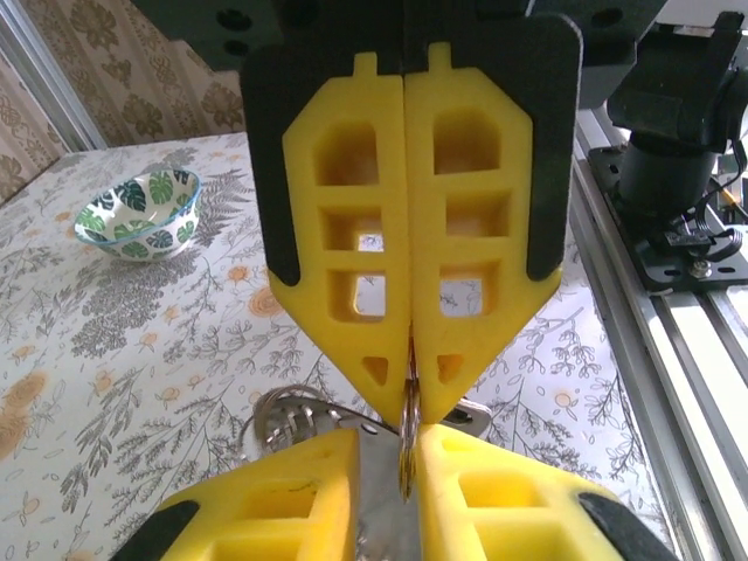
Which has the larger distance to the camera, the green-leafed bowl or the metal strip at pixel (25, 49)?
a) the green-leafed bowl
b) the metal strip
b)
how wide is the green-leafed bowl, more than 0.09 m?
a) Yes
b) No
a)
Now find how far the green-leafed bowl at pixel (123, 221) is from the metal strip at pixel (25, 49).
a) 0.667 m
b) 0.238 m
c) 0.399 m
c)
